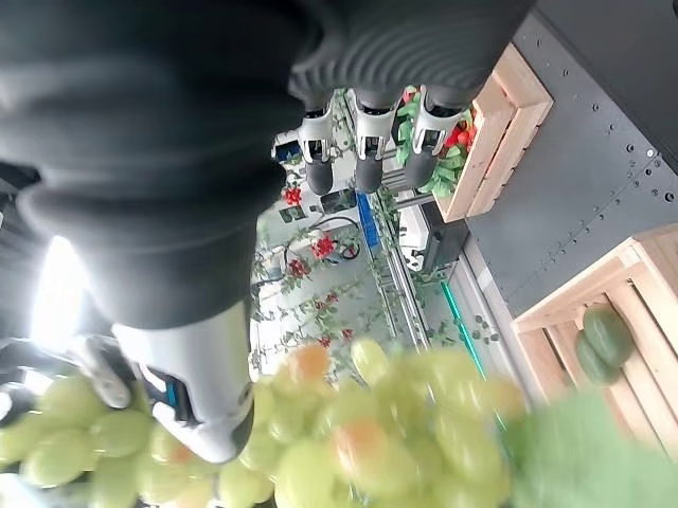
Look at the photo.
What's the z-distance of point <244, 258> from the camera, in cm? 7.0 centimetres from the camera.
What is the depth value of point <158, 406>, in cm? Estimated at 7.9 centimetres.
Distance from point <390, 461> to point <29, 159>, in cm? approx 11.5 centimetres
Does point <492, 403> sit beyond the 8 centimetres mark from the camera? yes
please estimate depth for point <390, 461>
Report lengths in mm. Approximately 106 millimetres.
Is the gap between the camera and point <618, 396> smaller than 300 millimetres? no
